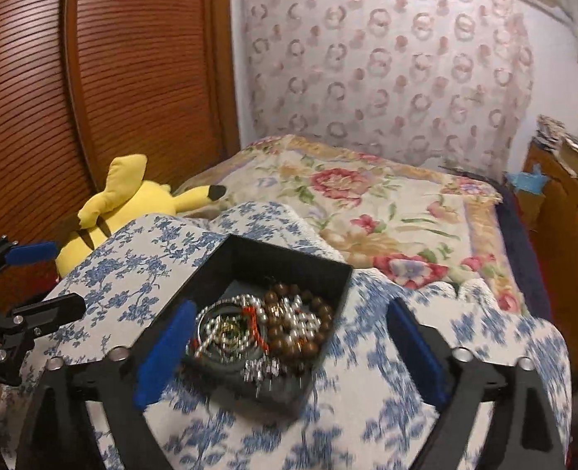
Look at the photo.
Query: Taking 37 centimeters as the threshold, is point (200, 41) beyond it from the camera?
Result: Yes.
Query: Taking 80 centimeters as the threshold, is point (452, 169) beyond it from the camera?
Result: Yes.
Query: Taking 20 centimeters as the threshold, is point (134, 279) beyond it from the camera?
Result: Yes.
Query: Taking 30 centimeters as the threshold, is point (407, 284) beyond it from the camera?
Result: Yes.
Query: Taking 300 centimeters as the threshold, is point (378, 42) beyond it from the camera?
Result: No.
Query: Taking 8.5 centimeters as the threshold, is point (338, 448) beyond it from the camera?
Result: Yes.
